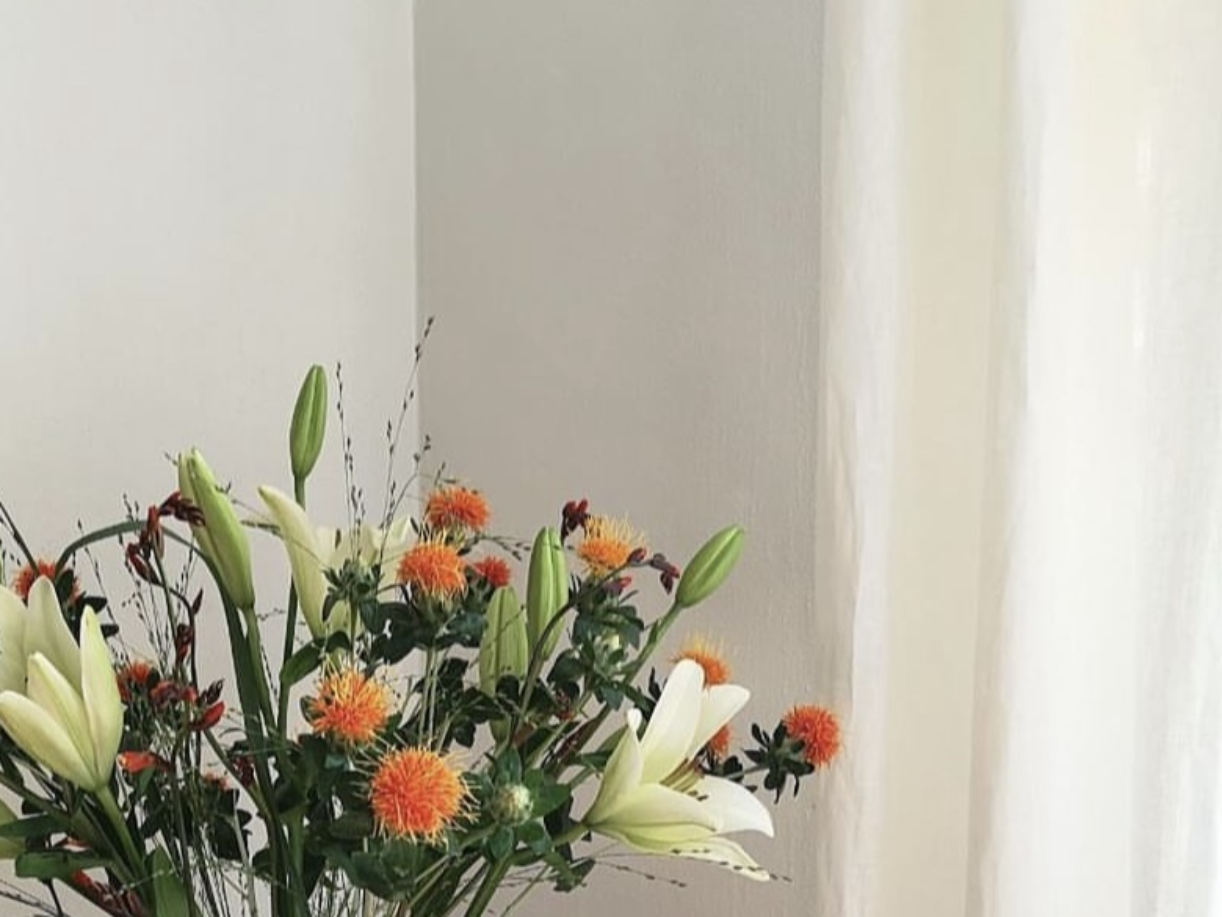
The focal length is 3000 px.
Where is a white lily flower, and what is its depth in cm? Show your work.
Position in the image: (671, 781)
Edge pixels: (676, 665), (683, 858)
Size in pixels = √((683 - 676)² + (858 - 665)²) = 193 px
True size ≈ 11.1 cm
Depth = focal length × true size / size in pixels = 3000 × 11.1 / 193 = 172.5 cm
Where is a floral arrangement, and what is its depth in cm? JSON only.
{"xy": [300, 855], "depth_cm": 175.9}
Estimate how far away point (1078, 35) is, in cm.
178.8
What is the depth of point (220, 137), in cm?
228.5
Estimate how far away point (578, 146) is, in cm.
226.4
